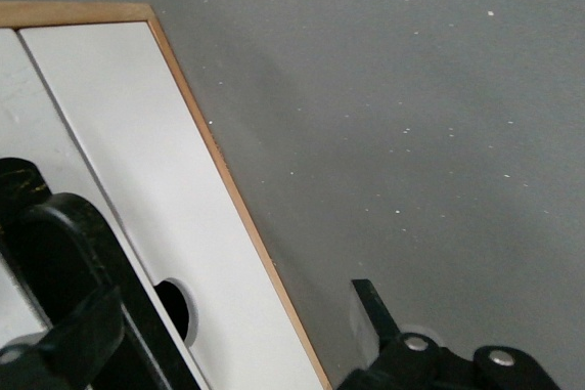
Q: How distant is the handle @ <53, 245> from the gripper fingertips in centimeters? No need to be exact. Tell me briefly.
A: Right now, the handle @ <53, 245> is 7cm from the gripper tips.
